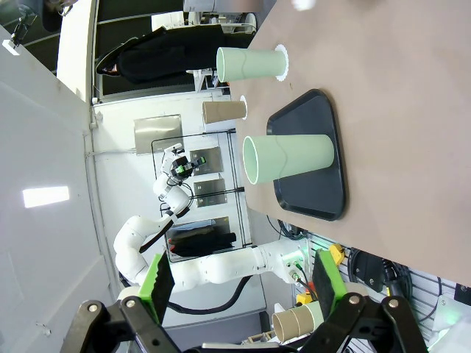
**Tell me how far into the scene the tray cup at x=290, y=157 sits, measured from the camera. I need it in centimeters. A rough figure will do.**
45 cm.

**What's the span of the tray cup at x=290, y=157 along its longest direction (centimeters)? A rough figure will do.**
Around 17 cm, longest side.

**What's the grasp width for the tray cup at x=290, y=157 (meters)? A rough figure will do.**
0.07 m or so.

